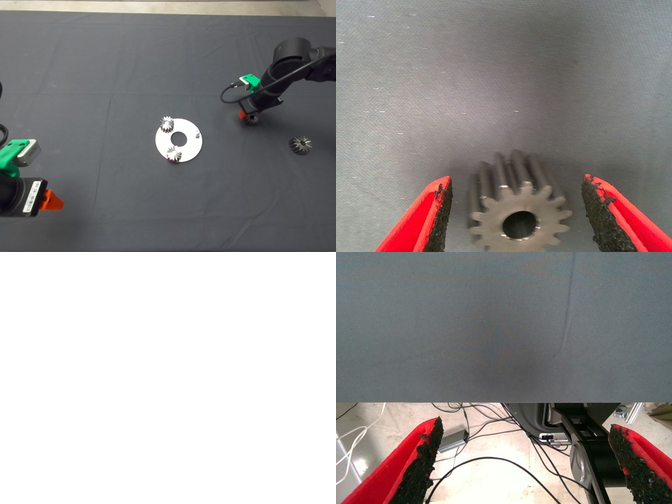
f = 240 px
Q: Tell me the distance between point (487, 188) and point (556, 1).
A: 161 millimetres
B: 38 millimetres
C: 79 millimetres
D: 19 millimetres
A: C
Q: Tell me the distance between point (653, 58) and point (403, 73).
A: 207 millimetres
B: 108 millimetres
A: B
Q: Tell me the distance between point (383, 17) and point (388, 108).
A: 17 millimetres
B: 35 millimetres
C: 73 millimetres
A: B
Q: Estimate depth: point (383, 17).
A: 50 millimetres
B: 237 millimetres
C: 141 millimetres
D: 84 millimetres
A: D
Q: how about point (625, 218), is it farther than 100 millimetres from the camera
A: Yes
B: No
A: B
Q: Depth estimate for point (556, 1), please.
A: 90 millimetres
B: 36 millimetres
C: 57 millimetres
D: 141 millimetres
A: A
